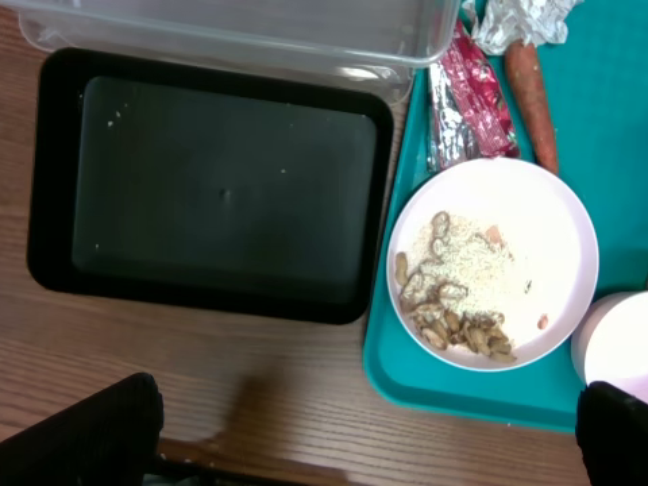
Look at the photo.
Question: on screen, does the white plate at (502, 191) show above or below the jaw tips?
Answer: In the image, the white plate at (502, 191) is above the jaw tips.

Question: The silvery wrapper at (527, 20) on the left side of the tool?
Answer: No.

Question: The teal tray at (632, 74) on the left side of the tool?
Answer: No.

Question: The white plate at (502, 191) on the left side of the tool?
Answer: No.

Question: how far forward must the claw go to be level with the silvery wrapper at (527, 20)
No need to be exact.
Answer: Close to 32 cm.

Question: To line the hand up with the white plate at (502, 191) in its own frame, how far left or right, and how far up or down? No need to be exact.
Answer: Move 11 cm right and 5 cm down.

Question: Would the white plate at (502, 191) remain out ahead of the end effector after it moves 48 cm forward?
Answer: No.

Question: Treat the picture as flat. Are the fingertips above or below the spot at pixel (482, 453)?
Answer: In the picture, the fingertips are above the spot at pixel (482, 453).

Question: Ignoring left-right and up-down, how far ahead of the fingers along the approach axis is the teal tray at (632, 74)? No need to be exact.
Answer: 35 cm.

